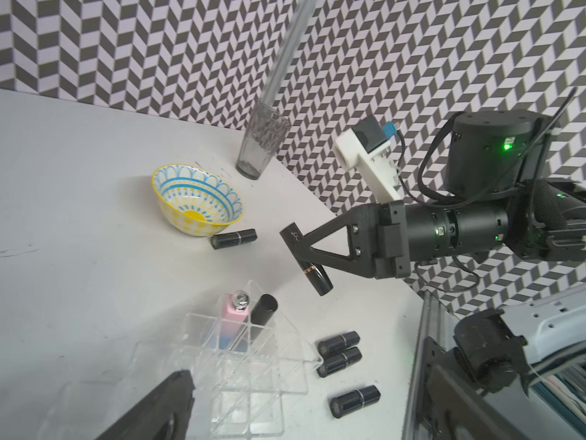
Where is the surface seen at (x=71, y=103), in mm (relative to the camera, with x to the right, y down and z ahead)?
(-373, -182, 443)

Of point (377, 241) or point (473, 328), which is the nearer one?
point (377, 241)

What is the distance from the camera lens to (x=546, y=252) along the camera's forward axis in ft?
0.703

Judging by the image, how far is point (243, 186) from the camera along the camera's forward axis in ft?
1.775

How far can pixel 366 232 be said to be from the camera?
22.7 cm

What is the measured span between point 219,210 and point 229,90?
41.6cm

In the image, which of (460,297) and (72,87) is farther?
(460,297)

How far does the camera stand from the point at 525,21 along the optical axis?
489 mm

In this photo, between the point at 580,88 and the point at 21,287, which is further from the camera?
the point at 580,88

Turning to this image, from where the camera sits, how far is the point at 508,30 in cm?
50.4

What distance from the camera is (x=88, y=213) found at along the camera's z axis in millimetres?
299

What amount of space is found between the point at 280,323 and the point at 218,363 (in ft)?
0.326

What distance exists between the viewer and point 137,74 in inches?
19.66

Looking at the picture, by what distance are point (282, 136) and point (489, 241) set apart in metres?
0.416

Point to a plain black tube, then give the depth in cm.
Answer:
[264,310], 23.6 cm

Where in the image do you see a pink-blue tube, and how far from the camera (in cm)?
[231, 323], 22.9 cm

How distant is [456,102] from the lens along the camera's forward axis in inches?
22.45

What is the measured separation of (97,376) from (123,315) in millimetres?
53

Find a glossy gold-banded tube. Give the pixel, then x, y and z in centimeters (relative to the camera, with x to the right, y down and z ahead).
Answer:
(321, 283), at (3.1, 6.4, 25.5)

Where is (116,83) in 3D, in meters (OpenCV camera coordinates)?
(-0.324, -0.233, 0.481)
